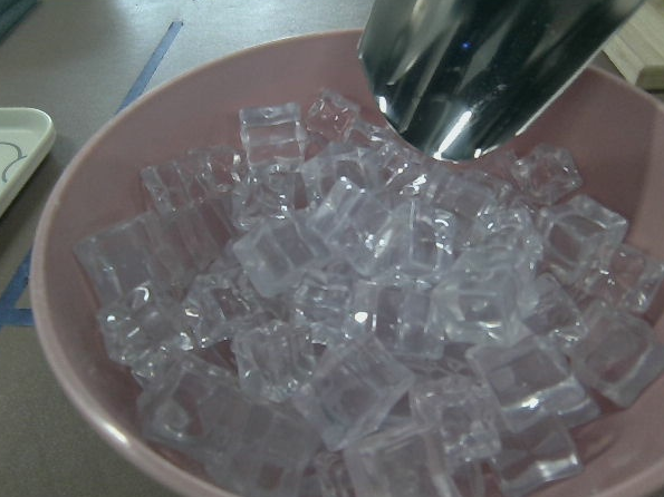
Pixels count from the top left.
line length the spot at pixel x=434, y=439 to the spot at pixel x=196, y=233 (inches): 4.3
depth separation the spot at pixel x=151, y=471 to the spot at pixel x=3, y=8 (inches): 14.8
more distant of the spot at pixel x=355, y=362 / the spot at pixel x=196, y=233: spot at pixel x=196, y=233
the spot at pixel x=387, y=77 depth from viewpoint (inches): 7.2
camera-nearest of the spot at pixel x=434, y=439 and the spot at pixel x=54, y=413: spot at pixel x=434, y=439
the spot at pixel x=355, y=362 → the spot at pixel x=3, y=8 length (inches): 20.0
